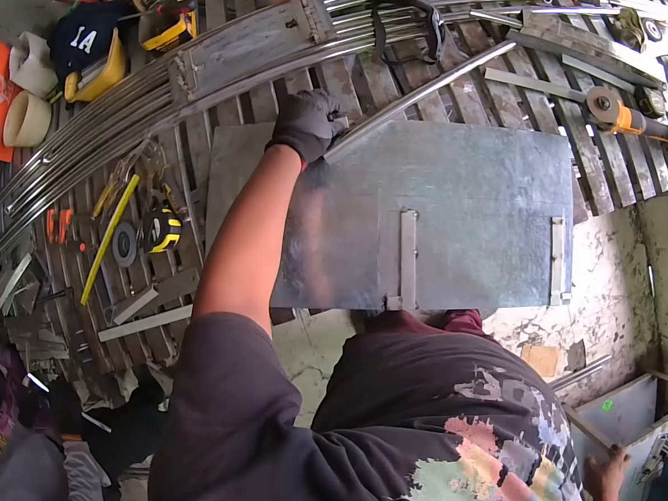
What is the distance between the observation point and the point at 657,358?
1.254m

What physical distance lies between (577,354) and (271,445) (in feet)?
5.670

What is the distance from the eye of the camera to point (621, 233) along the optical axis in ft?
4.324

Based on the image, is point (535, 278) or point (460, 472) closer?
point (460, 472)

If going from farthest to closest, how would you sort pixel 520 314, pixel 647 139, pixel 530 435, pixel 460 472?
pixel 520 314 > pixel 647 139 > pixel 530 435 > pixel 460 472

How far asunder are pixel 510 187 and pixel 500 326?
102.1cm

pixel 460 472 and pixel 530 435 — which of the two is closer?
pixel 460 472

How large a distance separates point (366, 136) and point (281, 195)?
0.769 feet

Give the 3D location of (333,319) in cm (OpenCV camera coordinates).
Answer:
(-0.5, 29.3, 146.9)

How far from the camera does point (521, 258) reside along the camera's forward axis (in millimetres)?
578

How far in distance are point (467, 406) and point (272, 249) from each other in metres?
0.301

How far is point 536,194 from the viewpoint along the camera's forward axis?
572 millimetres

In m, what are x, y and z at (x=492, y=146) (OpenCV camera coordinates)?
(0.290, -0.199, 0.578)

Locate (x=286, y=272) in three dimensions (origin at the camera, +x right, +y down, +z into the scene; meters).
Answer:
(-0.087, 0.041, 0.633)

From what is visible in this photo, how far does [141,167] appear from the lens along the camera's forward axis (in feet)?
2.170

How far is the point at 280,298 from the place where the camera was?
633 mm

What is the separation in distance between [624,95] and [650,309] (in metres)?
1.484

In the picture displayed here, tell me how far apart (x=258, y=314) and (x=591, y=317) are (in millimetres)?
1668

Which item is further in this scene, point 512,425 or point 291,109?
point 291,109

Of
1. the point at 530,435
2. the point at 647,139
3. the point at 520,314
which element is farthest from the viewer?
the point at 520,314

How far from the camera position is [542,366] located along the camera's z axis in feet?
4.550

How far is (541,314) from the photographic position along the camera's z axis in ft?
4.511

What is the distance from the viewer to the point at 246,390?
262 millimetres
